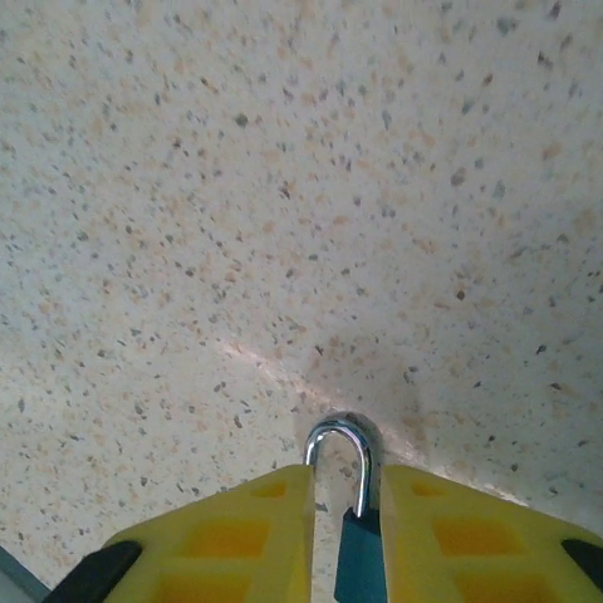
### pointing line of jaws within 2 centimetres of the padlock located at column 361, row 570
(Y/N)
N.

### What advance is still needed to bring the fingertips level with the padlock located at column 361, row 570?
Something like 1.3 centimetres.

